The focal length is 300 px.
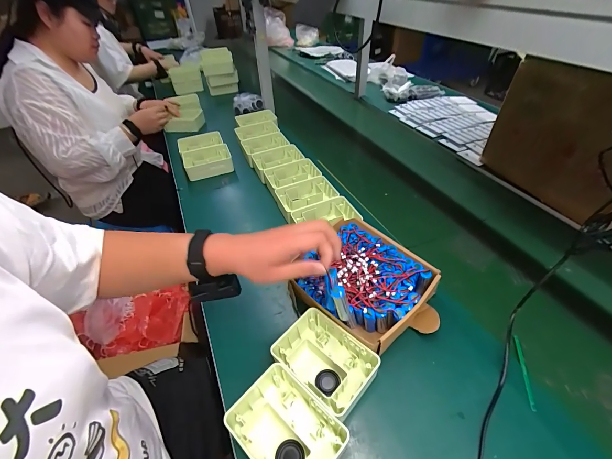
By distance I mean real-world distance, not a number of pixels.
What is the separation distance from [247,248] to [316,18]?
59.5 centimetres

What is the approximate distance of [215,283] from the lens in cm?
43.3

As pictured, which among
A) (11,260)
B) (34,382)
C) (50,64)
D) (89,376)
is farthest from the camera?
(50,64)

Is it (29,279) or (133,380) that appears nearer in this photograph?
(29,279)

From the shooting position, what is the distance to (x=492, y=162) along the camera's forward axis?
34.08 inches

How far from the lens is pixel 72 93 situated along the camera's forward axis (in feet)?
3.033

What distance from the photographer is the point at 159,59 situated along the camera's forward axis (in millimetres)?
1720

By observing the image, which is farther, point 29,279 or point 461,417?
point 461,417

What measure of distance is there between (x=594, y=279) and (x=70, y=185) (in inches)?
60.95

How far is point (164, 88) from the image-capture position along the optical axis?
5.502 ft

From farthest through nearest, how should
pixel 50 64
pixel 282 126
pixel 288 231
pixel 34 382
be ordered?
pixel 282 126, pixel 50 64, pixel 288 231, pixel 34 382

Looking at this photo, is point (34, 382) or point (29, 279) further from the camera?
point (29, 279)

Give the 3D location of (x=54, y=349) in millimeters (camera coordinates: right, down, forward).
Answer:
(-227, 109, 267)

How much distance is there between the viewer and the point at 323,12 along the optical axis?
2.104 ft

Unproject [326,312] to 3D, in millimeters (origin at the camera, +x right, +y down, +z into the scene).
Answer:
(34, 135, 484)

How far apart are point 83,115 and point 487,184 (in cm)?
129.3

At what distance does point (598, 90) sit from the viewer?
58.8 cm

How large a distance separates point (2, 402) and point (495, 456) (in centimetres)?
51.9

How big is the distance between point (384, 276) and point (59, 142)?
1.012 meters

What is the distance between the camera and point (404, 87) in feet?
4.282

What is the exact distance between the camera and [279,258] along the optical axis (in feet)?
1.315

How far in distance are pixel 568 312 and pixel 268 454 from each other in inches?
22.55

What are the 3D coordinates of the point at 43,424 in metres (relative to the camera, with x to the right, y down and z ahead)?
(-0.204, 0.151, 0.229)
